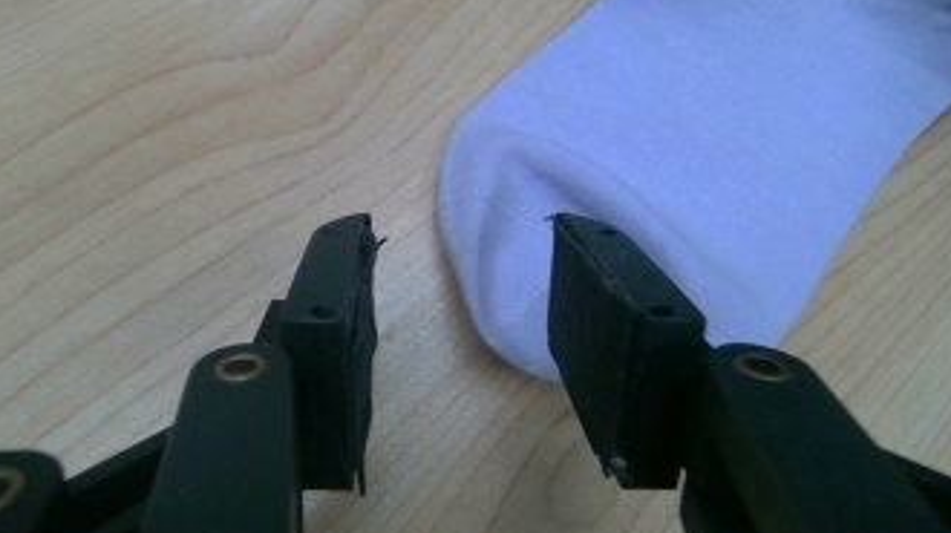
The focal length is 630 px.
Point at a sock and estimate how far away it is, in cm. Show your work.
Position in the image: (713, 116)
Edge pixels: (583, 16), (847, 235)
Span in the image = √((847 - 583)² + (235 - 16)²) = 343 px
Real span ≈ 8.1 cm
Depth = focal length · real span / span in the image = 630 · 8.1 / 343 = 14.9 cm
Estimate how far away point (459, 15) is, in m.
0.163
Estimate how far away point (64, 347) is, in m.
0.121
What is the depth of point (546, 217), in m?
0.129
